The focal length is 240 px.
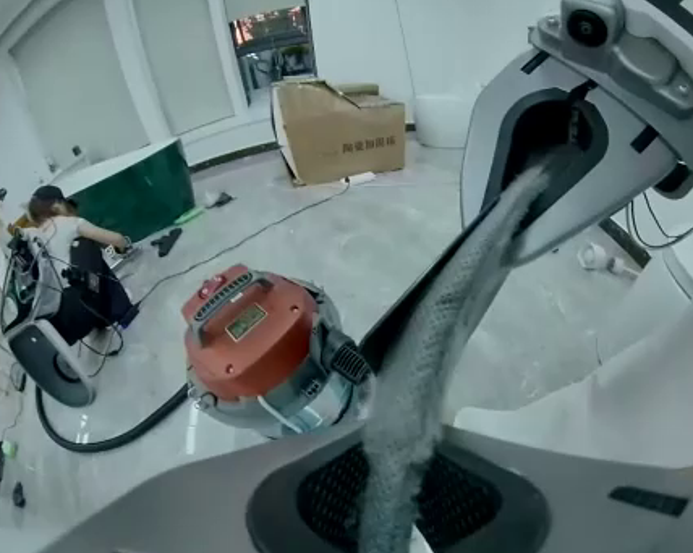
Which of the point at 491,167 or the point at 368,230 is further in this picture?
the point at 368,230

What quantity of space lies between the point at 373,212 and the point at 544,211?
1.272 m

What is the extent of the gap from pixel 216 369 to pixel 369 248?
2.900 feet

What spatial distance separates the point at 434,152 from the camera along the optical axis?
6.295 feet

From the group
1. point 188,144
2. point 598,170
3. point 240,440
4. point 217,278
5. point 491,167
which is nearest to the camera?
point 598,170

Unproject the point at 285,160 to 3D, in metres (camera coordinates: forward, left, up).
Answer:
(1.565, 0.409, 0.760)

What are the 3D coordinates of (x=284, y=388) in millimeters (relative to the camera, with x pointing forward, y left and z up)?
(339, 96, -164)

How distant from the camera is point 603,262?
2.547 ft

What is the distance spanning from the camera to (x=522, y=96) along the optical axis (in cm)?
8.8

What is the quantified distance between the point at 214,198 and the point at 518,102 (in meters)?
1.979

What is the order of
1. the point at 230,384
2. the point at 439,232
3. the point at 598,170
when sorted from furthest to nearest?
the point at 439,232 → the point at 230,384 → the point at 598,170

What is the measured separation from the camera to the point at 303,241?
3.969 feet

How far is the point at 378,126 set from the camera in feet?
4.791

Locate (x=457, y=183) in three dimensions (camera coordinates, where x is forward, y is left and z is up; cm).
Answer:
(148.0, -71.4, 63.6)

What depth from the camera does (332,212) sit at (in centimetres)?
136.9

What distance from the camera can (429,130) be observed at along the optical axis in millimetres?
1931

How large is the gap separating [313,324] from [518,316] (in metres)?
0.762

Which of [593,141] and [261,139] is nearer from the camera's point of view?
[593,141]

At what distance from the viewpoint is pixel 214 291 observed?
1.377 ft

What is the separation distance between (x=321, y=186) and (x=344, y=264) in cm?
81.1

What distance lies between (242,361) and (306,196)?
4.593 ft

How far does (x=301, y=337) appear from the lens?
1.130 ft

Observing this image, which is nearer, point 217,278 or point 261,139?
point 217,278
